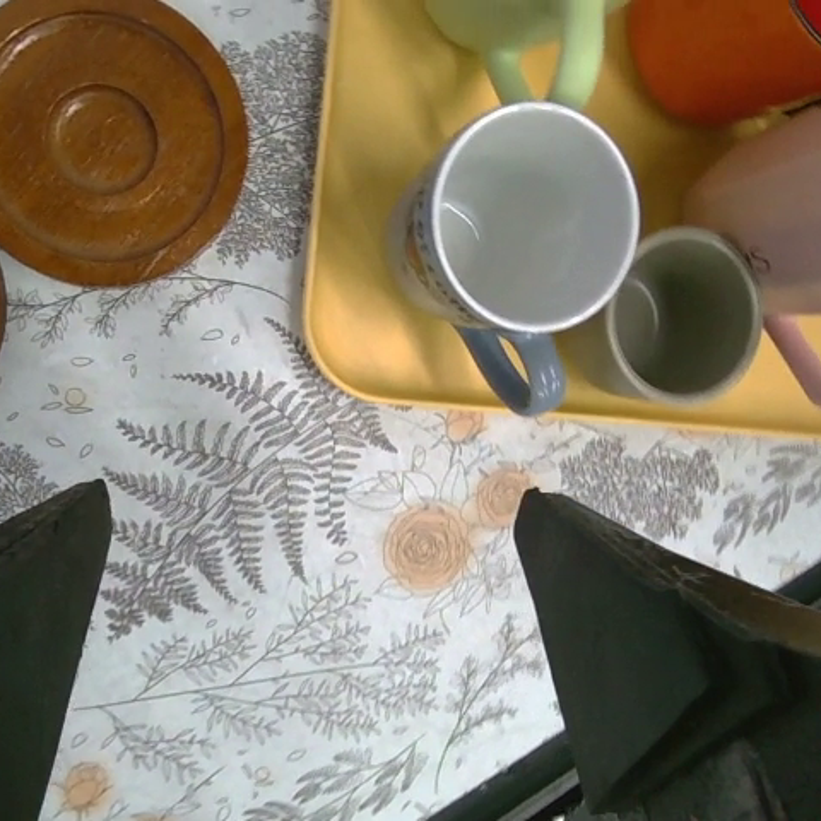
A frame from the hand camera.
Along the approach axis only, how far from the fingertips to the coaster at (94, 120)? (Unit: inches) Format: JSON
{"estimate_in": 7.1}
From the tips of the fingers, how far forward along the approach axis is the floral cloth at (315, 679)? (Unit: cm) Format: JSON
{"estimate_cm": 3.6}
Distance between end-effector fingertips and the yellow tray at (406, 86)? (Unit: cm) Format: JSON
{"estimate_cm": 21.6}
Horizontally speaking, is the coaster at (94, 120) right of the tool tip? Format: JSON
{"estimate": false}
